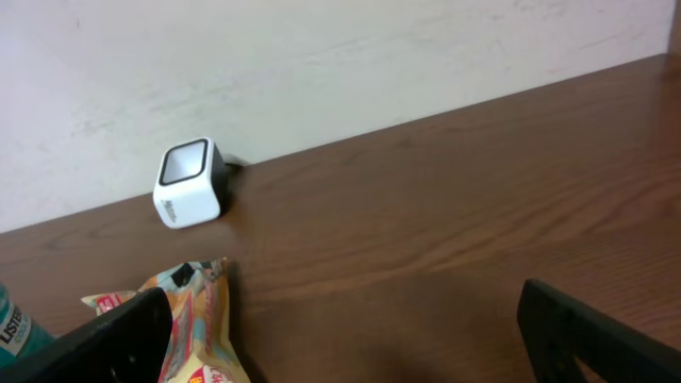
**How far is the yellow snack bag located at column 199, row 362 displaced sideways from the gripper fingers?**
0.09 m to the left to line up with the yellow snack bag.

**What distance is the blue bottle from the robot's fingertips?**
I'd put it at 0.32 m.

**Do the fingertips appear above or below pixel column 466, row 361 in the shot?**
The fingertips appear above pixel column 466, row 361 in the shot.

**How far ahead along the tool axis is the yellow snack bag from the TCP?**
About 0.09 m, forward only.

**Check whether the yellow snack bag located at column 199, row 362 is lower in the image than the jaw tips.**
Yes.

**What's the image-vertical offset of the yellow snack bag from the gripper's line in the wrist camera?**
It's 0.13 m down.

